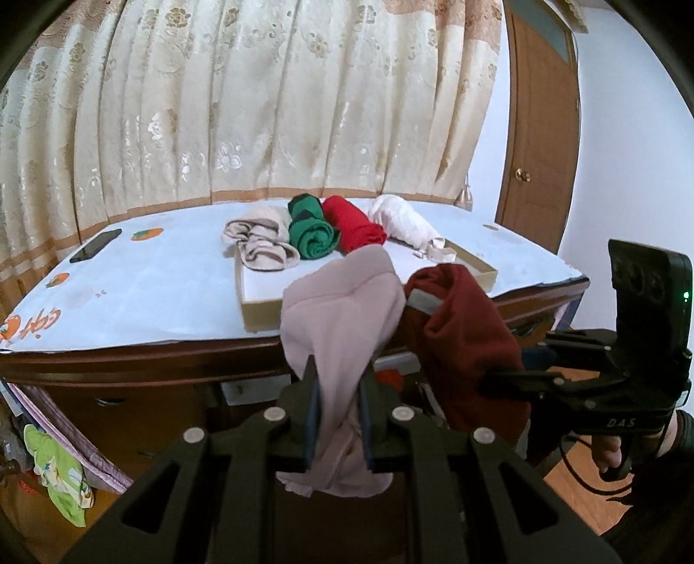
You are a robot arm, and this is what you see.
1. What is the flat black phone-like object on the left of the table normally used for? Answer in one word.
Calling
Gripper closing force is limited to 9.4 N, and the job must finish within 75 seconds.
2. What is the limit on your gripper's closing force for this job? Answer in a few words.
9.4 N
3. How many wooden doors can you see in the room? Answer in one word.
One
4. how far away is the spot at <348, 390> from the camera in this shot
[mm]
99
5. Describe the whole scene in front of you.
A table with a pale printed cover stands in front of a floral cream curtain, and a shallow box on it holds rolled fabric items in beige, green, red and white. Two grippers are in view, with a pale pink piece of fabric and a dark red one held up in front of the table. A wooden door and a plain white wall are on the right.
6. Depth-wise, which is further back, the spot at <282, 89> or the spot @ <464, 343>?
spot at <282, 89>
